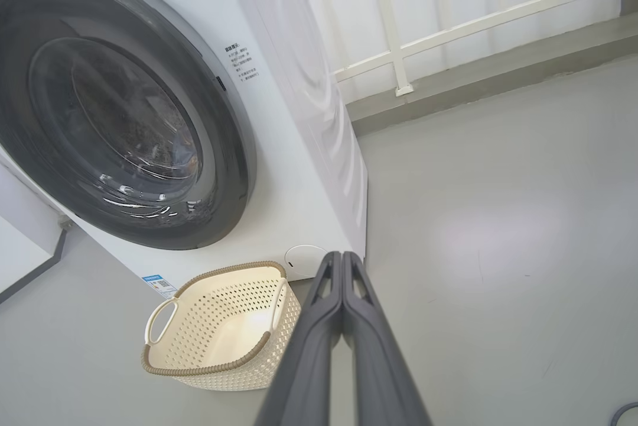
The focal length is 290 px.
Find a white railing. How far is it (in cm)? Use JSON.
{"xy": [394, 58], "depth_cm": 118.1}
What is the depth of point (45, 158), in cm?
51.3
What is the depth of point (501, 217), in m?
0.632
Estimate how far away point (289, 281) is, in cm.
70.4
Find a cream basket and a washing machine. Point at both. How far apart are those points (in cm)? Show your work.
Cream basket: pixel (218, 348), depth ~ 65.0 cm
Washing machine: pixel (181, 161), depth ~ 61.8 cm
Gap in the image plane ~ 41.9 cm
Depth gap = 65.0 - 61.8 = 3.2 cm
Distance = sqrt(gap in the image plane**2 + depth gap**2) = sqrt(41.9**2 + 3.2**2) = 42.0 cm
